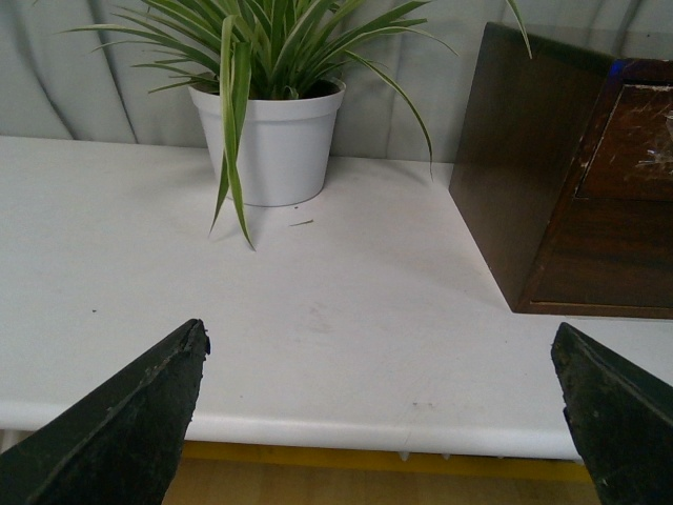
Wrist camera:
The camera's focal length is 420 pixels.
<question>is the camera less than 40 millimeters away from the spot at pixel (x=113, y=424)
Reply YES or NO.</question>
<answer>NO</answer>
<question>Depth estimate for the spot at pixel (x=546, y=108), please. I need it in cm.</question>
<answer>It's roughly 34.3 centimeters from the lens.</answer>
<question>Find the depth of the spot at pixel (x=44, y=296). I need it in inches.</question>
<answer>Close to 14.8 inches.</answer>
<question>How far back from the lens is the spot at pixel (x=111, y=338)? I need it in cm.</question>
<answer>33.8 centimeters or so.</answer>
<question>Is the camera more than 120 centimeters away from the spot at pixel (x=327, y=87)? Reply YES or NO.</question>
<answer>NO</answer>
